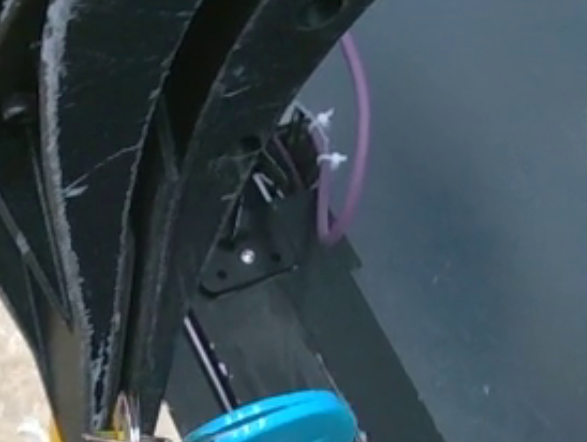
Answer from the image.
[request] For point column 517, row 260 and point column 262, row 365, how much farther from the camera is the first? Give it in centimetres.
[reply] 10.3 centimetres
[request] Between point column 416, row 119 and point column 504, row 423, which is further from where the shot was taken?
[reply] Point column 416, row 119
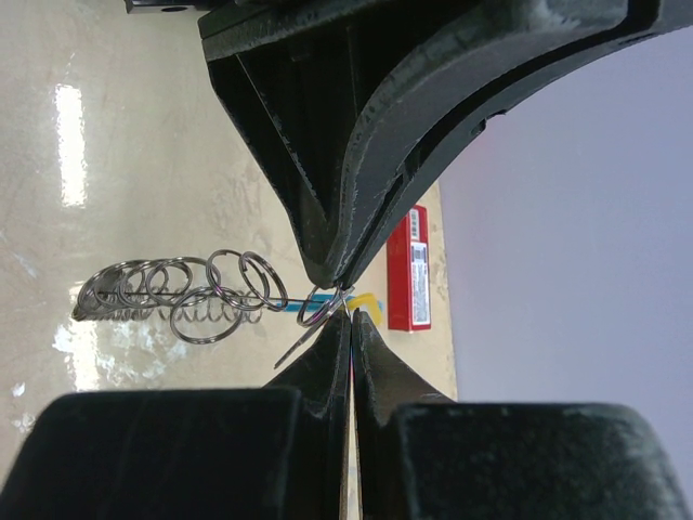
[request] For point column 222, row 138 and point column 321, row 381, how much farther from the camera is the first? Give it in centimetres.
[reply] 39.3 centimetres
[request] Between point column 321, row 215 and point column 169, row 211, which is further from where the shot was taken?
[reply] Point column 169, row 211
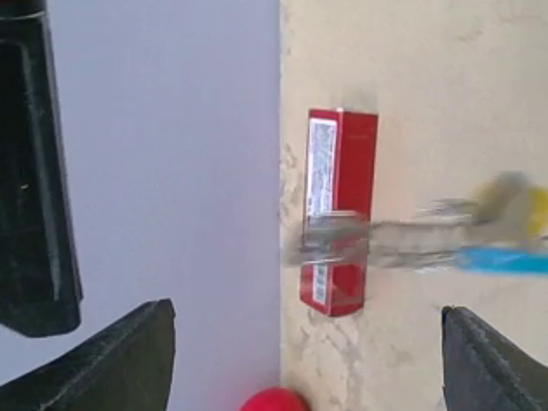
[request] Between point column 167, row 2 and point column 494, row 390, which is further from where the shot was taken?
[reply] Point column 167, row 2
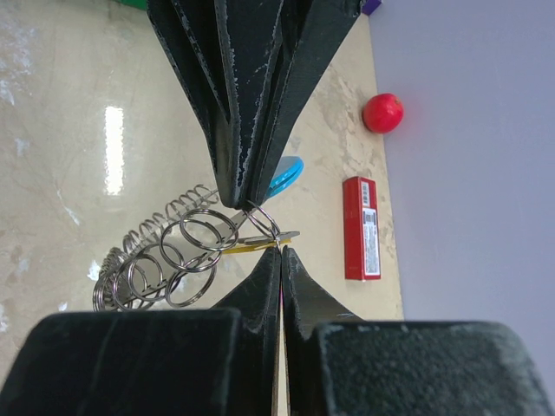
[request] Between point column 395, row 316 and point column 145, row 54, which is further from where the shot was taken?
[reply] Point column 395, row 316
